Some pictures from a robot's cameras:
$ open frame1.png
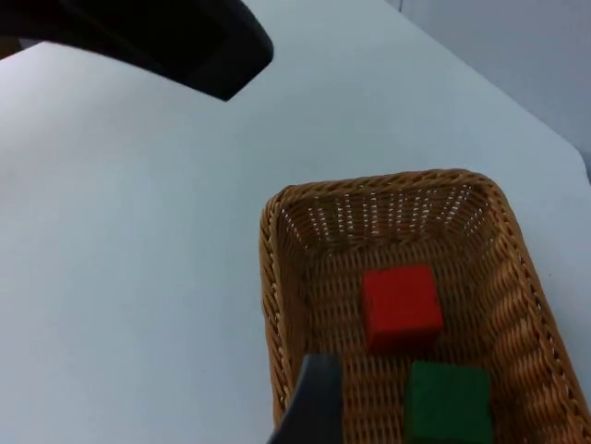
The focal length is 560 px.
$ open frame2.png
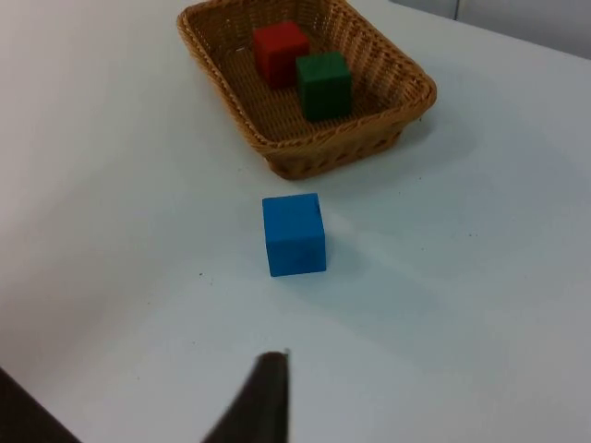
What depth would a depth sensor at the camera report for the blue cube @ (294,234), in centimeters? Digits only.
45.2
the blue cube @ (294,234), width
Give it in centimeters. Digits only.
4.8
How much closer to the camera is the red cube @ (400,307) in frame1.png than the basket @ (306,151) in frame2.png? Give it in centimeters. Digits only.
11.1
